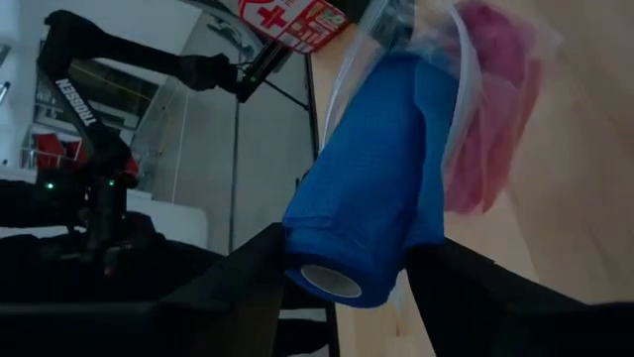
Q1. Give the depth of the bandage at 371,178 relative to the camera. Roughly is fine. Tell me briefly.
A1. Estimated at 9 centimetres.

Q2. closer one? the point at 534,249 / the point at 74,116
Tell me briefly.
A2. The point at 534,249 is closer to the camera.

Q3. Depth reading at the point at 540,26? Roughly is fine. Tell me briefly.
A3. The depth is 30 centimetres.

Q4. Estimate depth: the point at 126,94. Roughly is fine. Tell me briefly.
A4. It's 484 centimetres away.

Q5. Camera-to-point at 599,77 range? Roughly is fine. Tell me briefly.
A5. The point at 599,77 sits about 26 centimetres away.

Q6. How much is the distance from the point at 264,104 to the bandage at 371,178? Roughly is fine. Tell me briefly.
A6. Looks like 256 centimetres.

